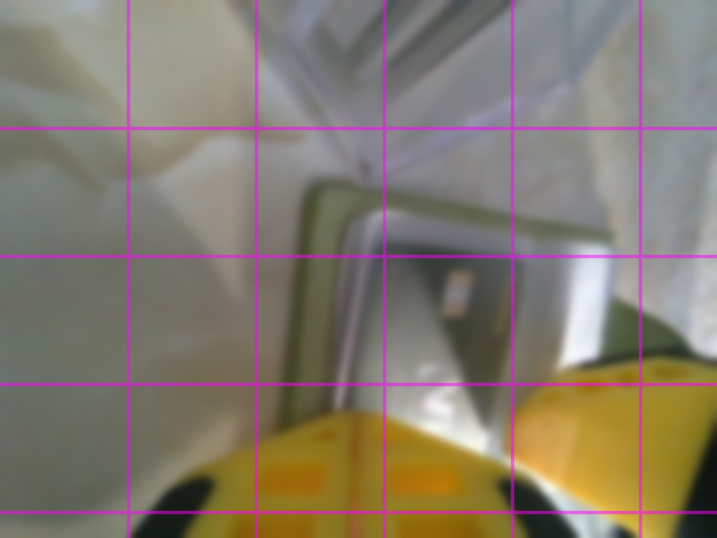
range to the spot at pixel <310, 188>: 8.3 centimeters
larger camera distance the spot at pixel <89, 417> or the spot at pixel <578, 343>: The spot at pixel <578, 343>
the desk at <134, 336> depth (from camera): 6.8 centimeters
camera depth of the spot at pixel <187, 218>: 7.0 centimeters
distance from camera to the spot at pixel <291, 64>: 7.4 centimeters
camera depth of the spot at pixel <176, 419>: 7.5 centimeters
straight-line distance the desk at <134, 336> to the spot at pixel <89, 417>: 1.4 centimeters
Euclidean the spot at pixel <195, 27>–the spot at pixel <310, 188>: 3.2 centimeters
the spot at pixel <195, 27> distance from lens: 6.5 centimeters
